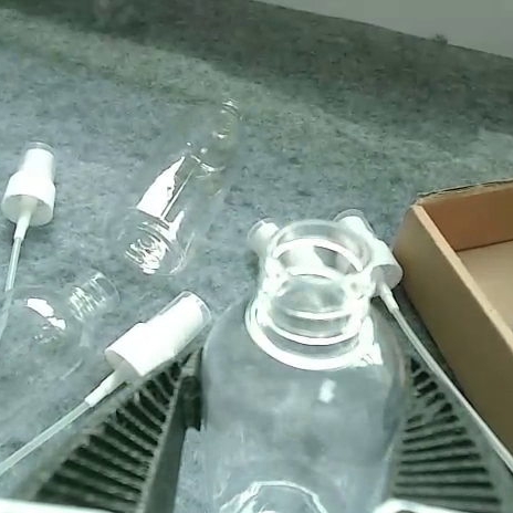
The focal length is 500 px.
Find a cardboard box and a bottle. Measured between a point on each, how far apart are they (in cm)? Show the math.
Cardboard box: pixel (496, 253), depth ~ 24.8 cm
Bottle: pixel (304, 369), depth ~ 10.3 cm
Offset in the image plane ~ 11.4 cm
Depth offset = 24.8 - 10.3 = 14.5 cm
Straight-line distance = sqrt(offset in the image plane**2 + depth offset**2) = sqrt(11.4**2 + 14.5**2) = 18.4 cm
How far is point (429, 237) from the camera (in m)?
0.201
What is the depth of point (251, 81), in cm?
33.7
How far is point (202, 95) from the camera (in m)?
0.323
